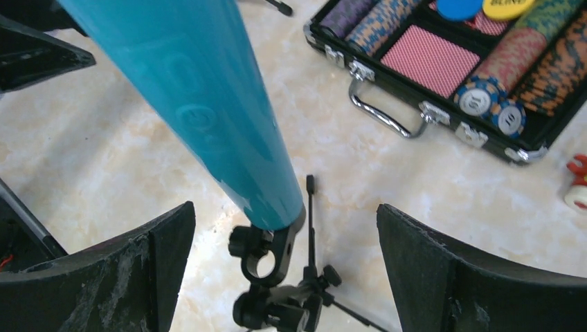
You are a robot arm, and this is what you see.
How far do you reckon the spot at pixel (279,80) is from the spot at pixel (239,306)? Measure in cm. I get 32.7cm.
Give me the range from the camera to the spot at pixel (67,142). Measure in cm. About 47.8cm from the camera.
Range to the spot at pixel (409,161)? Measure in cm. That's 33.7cm.
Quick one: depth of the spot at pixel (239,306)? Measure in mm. Close to 148mm.
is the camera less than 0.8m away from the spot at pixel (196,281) yes
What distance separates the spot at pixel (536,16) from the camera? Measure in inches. 12.0in or so.
